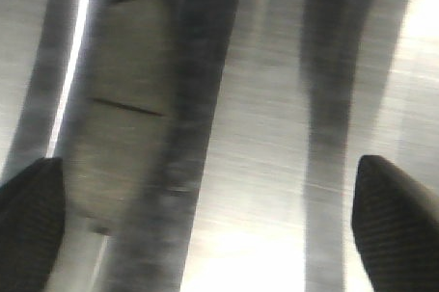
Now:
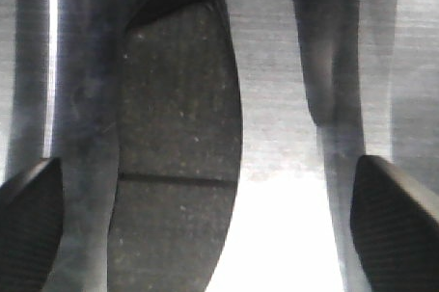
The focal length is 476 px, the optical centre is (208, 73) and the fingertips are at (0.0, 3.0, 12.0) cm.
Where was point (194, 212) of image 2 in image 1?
[137, 132]
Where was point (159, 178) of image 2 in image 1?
[118, 105]
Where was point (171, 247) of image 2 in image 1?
[120, 155]
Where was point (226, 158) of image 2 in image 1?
[163, 99]
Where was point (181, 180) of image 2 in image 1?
[132, 109]
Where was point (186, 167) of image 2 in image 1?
[136, 100]
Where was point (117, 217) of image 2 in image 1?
[82, 127]
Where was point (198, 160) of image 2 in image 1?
[145, 96]
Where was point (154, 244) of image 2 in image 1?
[108, 151]
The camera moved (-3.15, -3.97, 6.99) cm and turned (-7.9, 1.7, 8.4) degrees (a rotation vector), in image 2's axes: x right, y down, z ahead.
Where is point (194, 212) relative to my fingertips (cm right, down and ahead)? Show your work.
Match in image 1: (137, 132)
Lens distortion: small
With the camera's turn undone = (137, 132) rotated by (7.9, -1.7, -8.4) degrees = (128, 77)
Disparity in y = 77 − 212 = -135 px
Pixels from centre = 77 − 73 = 4 px
Depth = (focal length × move down − pixels from centre × move ahead) ÷ disparity = (476 × (-3.97) − 4 × 6.99) ÷ (-135) = (-1889.72 − 27.96) ÷ (-135) = -1917.68 ÷ (-135) = 14.2 cm
Right of the camera = (x − centre x) × depth ÷ focal length = (194 − 208) × 14.2 ÷ 476 = -0.4 cm
Down from the camera = (y − centre y) × depth ÷ focal length = (212 − 73) × 14.2 ÷ 476 = 4.1 cm
From the fingertips = (right, down, depth) − fingertips = (-0.4, 4.1, 14.2) − (0.0, 3.0, 12.0) = (-0.4, 1.1, 2.2) cm
Between the fingers? no
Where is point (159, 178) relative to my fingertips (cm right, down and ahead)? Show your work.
Match in image 1: (118, 105)
Lens distortion: small
With the camera's turn undone = (118, 105) rotated by (7.9, -1.7, -8.4) degrees = (104, 53)
Disparity in y = 53 − 178 = -125 px
Pixels from centre = 53 − 73 = -20 px
Depth = (focal length × move down − pixels from centre × move ahead) ÷ disparity = (476 × (-3.97) − (-20) × 6.99) ÷ (-125) = (-1889.72 − (-139.8)) ÷ (-125) = -1749.92 ÷ (-125) = 14.0 cm
Right of the camera = (x − centre x) × depth ÷ focal length = (159 − 208) × 14.0 ÷ 476 = -1.4 cm
Down from the camera = (y − centre y) × depth ÷ focal length = (178 − 73) × 14.0 ÷ 476 = 3.1 cm
From the fingertips = (right, down, depth) − fingertips = (-1.4, 3.1, 14.0) − (0.0, 3.0, 12.0) = (-1.4, 0.1, 2.0) cm
Between the fingers? no
